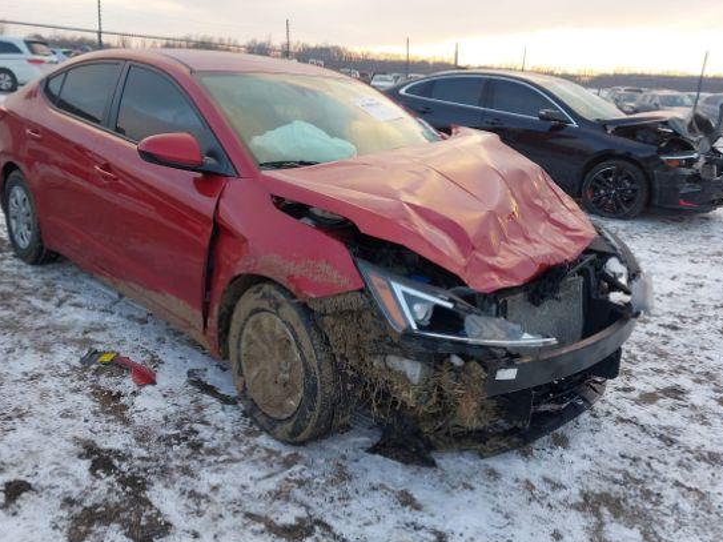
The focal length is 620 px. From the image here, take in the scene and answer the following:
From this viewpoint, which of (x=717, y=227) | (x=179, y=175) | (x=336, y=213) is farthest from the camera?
(x=717, y=227)

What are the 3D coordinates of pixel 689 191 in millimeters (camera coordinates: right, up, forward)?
(3633, 886, 7046)

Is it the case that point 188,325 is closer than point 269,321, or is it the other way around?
point 269,321

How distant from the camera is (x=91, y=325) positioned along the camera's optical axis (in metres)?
3.80

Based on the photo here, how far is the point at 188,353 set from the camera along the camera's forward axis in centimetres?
352

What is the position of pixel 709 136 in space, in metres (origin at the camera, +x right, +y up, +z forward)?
(4.11, 1.59, 7.52)

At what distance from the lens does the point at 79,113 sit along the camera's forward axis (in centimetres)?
387

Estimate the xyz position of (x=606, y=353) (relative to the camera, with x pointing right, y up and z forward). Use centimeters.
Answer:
(107, -36, 276)

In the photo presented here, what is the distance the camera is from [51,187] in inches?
159

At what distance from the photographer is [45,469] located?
8.06 ft

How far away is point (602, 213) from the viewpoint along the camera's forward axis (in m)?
7.59

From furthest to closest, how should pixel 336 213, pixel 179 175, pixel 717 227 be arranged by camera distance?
1. pixel 717 227
2. pixel 179 175
3. pixel 336 213

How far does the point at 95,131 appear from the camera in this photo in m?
3.64

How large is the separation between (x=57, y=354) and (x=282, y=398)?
5.01ft

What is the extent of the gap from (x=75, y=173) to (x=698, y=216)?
741 cm

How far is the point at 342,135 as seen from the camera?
335cm

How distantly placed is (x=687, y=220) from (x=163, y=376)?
6860 millimetres

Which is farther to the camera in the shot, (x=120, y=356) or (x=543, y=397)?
(x=120, y=356)

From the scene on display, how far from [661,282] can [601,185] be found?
8.08 feet

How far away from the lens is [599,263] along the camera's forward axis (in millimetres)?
3219

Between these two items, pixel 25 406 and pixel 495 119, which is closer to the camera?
pixel 25 406

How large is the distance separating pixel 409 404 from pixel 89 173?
7.98 ft

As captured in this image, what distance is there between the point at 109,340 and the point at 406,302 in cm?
215
